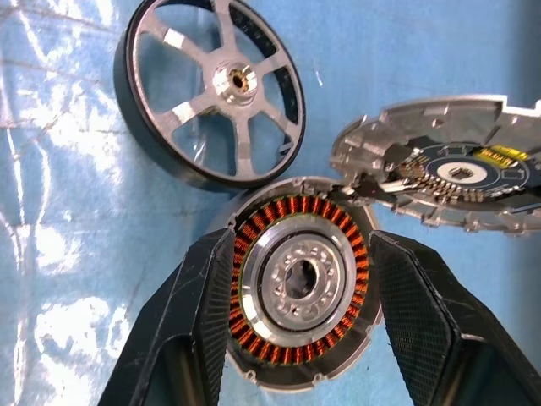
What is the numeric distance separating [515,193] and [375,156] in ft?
0.17

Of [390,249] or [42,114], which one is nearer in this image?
[390,249]

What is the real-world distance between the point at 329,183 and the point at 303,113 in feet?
0.12

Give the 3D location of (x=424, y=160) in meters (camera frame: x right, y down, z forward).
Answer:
(0.055, -0.015, 0.116)

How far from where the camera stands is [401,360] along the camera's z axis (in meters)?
0.08

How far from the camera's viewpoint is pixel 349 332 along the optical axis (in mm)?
163

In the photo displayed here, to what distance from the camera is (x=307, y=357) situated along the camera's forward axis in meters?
0.15

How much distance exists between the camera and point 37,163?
0.13 meters

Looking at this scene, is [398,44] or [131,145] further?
[398,44]

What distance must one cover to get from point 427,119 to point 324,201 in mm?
65

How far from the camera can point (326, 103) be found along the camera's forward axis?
18.2 cm

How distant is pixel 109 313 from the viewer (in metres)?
0.14

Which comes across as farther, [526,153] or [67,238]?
[67,238]

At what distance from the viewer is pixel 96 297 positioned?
13.6 centimetres

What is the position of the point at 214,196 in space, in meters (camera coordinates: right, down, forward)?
(-0.024, -0.004, 0.156)

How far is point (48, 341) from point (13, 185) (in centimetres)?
6.1

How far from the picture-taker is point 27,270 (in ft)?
0.41

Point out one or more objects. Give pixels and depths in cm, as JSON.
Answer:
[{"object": "housing", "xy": [299, 278], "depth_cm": 15.1}]
